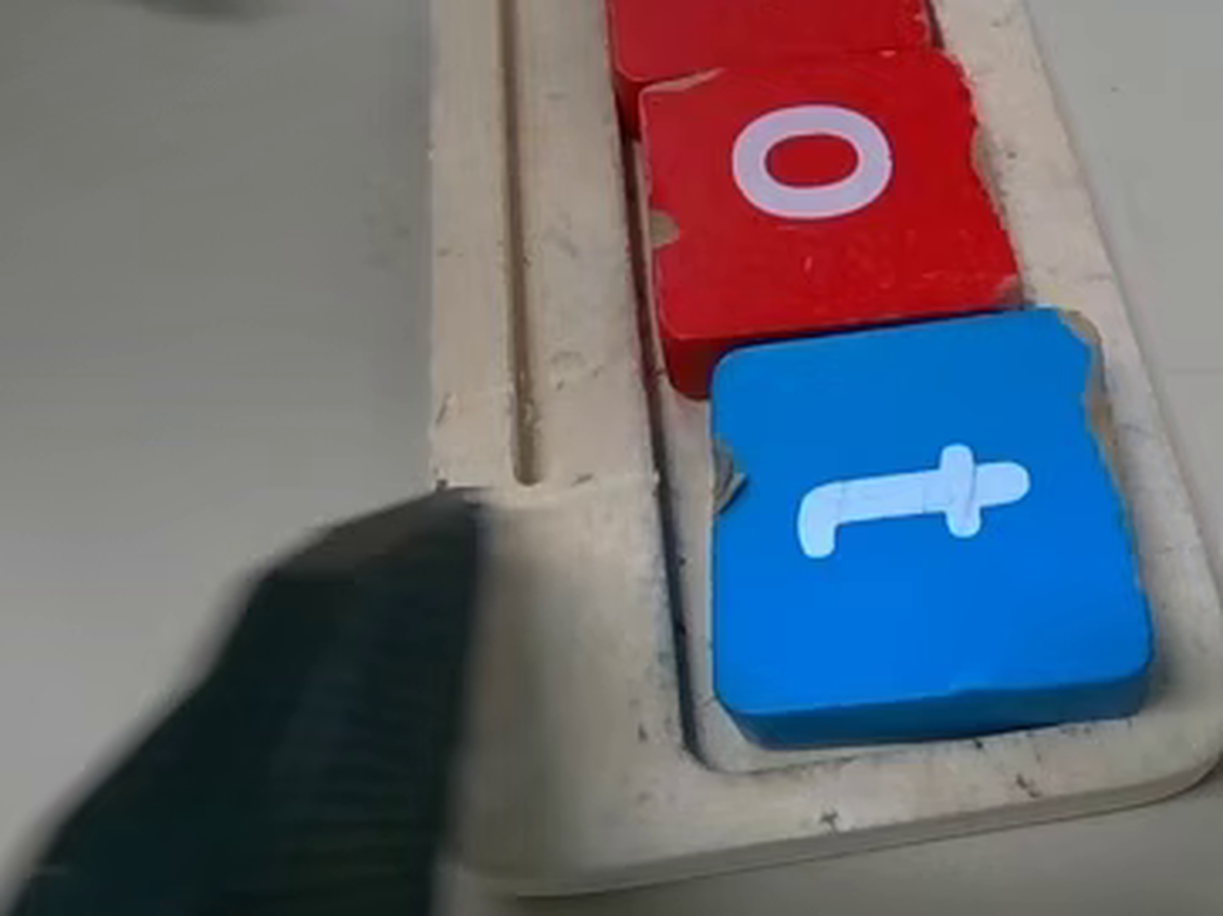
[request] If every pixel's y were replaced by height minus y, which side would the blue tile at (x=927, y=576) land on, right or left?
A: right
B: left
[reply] A
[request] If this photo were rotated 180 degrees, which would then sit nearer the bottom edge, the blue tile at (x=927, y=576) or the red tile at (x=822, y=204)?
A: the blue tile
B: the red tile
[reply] B
